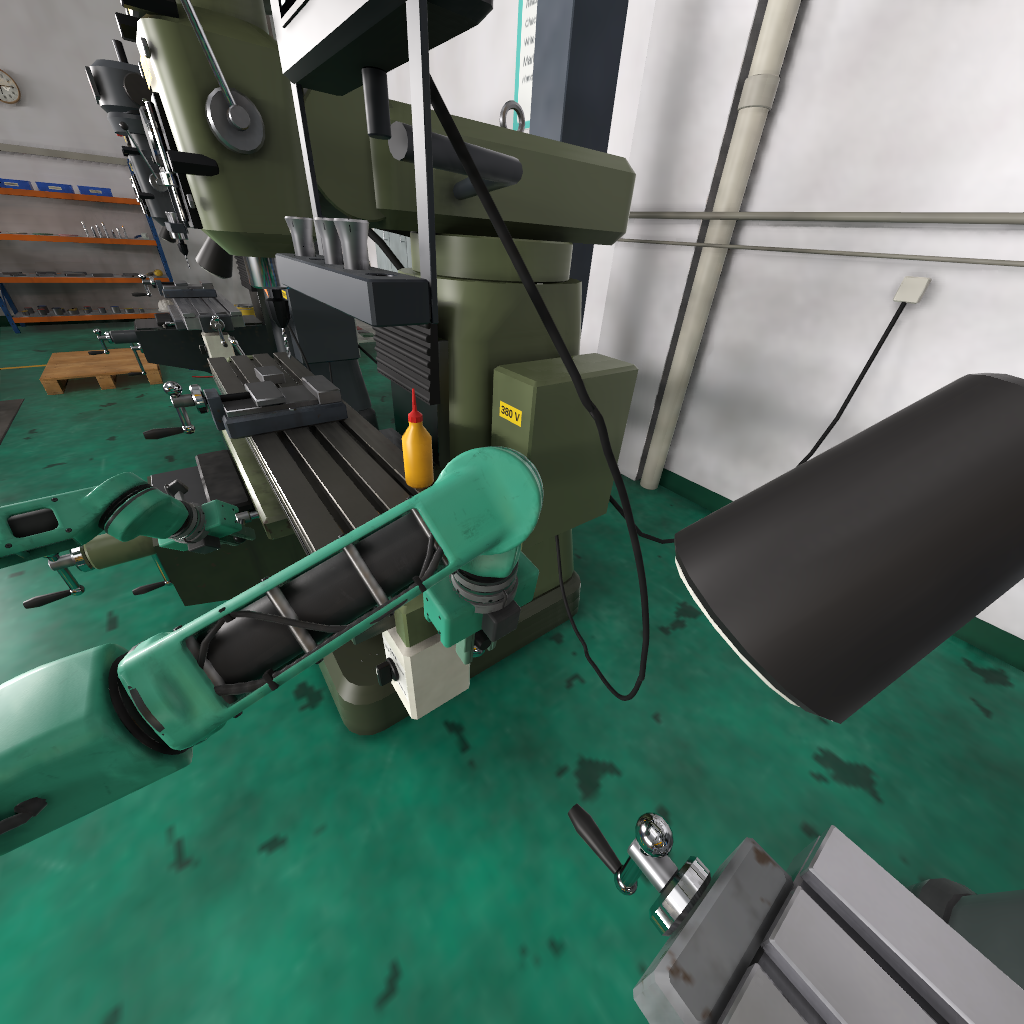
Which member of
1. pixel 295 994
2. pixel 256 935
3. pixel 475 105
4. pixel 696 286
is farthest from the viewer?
pixel 475 105

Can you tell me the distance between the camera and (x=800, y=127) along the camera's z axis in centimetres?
176.8

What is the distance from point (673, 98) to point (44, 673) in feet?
9.676

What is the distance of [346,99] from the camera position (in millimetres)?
751

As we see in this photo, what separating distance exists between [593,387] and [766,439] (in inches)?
65.57

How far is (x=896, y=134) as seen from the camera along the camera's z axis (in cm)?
156.2

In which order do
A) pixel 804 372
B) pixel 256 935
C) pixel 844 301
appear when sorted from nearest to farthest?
1. pixel 256 935
2. pixel 844 301
3. pixel 804 372

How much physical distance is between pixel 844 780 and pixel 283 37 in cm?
206.9

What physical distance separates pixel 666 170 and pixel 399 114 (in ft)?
6.388

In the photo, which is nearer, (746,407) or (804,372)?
(804,372)

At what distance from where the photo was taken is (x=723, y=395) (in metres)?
2.356

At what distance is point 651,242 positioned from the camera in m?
2.278

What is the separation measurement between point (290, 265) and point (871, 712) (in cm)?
215.0

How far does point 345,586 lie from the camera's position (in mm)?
278

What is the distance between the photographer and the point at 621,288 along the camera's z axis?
2.537m

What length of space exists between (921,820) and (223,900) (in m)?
1.931

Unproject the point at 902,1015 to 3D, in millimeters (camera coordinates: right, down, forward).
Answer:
(257, 331, 272)

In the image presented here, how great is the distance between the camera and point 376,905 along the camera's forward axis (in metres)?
1.004

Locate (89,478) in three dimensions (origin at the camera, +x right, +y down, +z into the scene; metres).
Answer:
(-2.571, -0.204, 2.511)

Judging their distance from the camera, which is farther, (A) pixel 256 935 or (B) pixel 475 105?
(B) pixel 475 105

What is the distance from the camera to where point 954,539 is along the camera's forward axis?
0.128 m

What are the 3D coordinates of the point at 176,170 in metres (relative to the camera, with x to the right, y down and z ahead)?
(-0.541, -0.551, 0.666)

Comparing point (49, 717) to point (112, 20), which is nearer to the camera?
point (49, 717)
